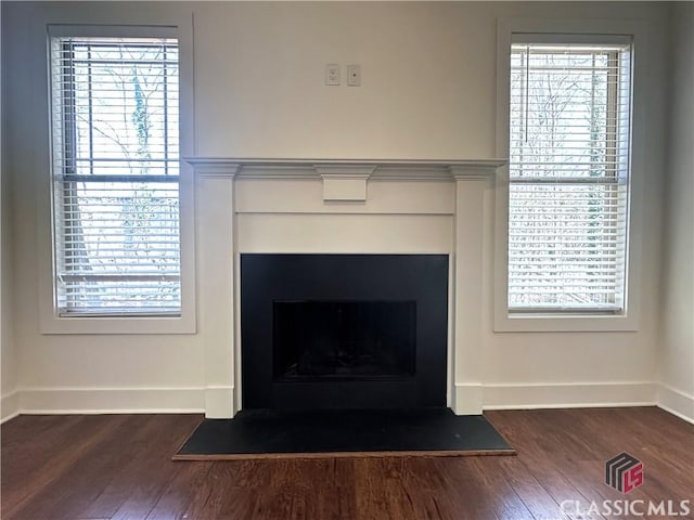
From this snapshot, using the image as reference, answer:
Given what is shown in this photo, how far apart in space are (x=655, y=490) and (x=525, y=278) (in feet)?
3.94

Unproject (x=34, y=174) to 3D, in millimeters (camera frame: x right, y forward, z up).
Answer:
(-1866, 2402, 508)

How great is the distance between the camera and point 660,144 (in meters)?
2.49

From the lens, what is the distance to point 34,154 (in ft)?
7.87

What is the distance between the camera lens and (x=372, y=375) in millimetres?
2477

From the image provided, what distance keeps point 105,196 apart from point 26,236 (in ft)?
1.68

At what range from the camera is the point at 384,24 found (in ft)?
7.77

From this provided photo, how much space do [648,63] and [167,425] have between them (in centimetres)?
356

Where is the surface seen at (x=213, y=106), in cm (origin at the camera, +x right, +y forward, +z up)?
(-79, 237, 90)

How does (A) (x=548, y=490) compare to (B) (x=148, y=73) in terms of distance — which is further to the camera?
(B) (x=148, y=73)

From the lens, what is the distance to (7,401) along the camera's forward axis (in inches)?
91.9

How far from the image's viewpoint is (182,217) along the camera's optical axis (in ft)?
7.94

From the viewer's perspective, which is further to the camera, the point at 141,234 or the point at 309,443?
the point at 141,234

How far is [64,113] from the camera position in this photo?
95.7 inches

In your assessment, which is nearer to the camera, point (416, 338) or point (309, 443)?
point (309, 443)

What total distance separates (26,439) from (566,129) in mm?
3524

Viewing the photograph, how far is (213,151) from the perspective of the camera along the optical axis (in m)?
2.38

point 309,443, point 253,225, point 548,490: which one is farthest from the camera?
point 253,225

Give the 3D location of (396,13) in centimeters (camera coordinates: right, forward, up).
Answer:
(29, 237, 145)

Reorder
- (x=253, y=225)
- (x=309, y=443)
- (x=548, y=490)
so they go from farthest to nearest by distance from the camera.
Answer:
1. (x=253, y=225)
2. (x=309, y=443)
3. (x=548, y=490)

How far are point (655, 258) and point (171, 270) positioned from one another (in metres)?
3.01

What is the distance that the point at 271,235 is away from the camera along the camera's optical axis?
2.38 meters

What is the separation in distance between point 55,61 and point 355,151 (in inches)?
73.6
